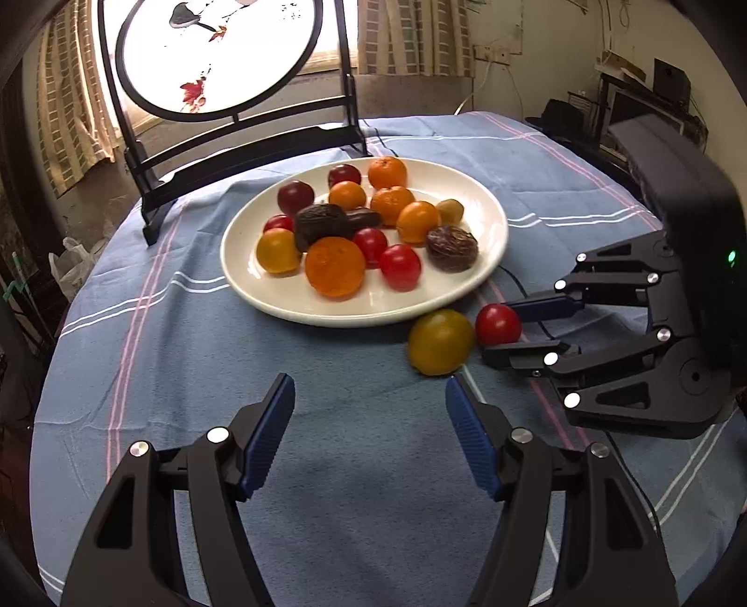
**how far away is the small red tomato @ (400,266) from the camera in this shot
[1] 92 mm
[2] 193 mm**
2

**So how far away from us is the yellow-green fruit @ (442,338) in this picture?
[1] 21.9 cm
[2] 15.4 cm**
2

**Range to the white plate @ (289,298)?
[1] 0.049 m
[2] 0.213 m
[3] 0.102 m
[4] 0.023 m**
2

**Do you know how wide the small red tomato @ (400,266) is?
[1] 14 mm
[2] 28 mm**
2

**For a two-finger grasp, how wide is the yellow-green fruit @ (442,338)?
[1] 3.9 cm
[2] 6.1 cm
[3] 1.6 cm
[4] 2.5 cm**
1

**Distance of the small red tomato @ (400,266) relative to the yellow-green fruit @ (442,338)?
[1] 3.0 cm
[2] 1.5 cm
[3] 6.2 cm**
3

